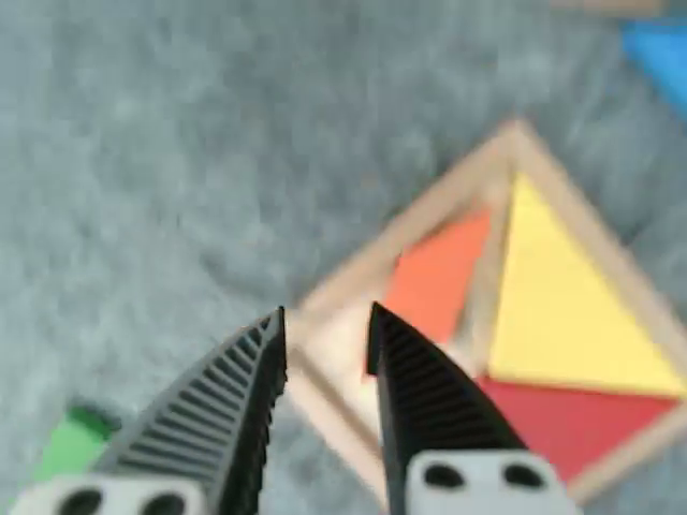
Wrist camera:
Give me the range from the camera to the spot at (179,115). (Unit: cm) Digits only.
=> 17.4
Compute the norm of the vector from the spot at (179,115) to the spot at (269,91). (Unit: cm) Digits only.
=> 3.4
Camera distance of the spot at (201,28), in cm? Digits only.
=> 16.7
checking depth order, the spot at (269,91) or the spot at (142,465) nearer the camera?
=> spot at (142,465)
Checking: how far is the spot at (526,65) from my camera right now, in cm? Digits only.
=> 16.1
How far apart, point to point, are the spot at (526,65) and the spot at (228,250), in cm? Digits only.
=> 12.2
